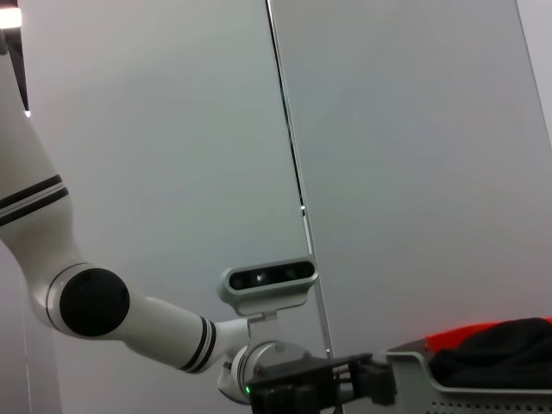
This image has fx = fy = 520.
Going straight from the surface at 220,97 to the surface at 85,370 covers 44.2 cm.
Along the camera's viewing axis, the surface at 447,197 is 79.7 cm out.
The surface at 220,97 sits 81.3 cm from the camera.
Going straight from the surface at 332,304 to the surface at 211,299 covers 17.7 cm.
